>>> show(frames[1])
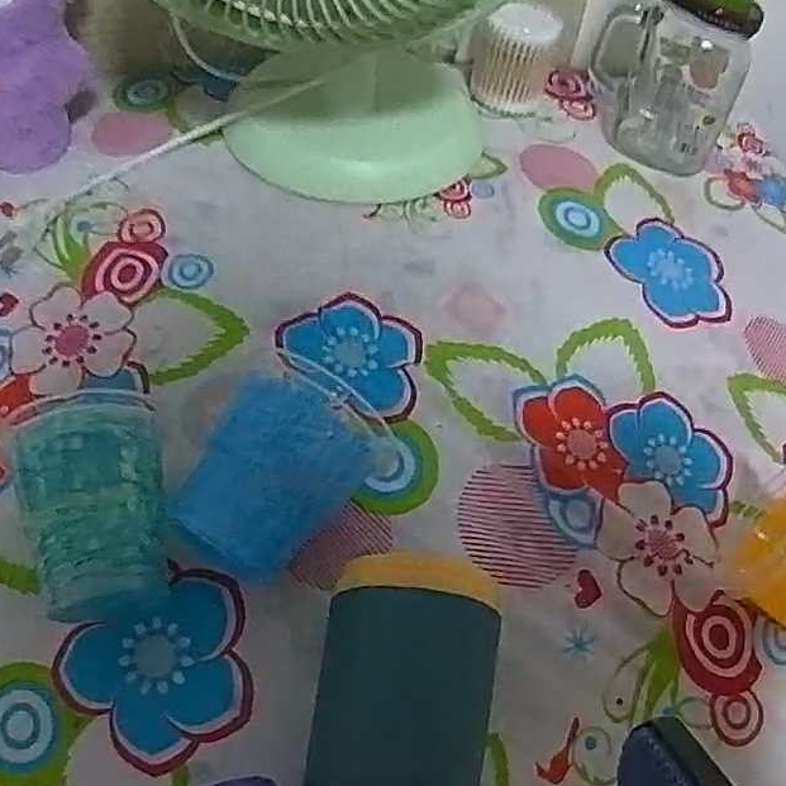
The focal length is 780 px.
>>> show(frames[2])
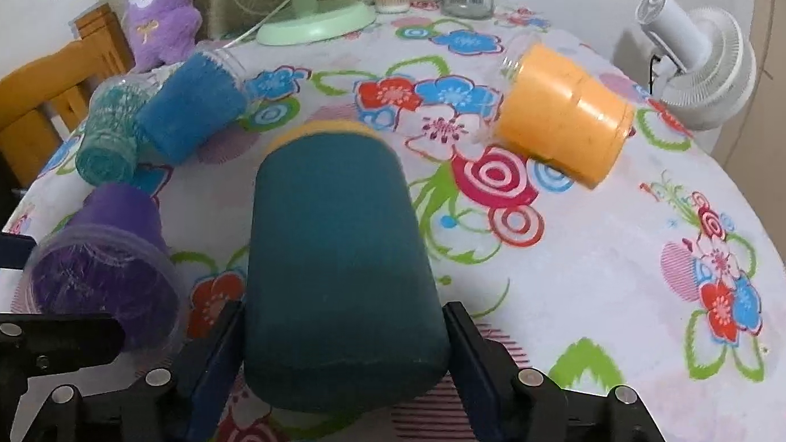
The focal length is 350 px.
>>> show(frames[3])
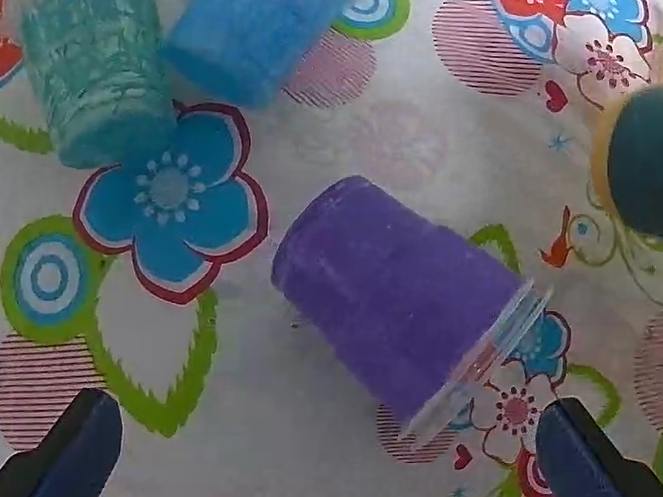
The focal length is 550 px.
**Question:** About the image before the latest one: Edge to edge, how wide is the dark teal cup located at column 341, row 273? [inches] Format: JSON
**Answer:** {"value_in": 2.3}

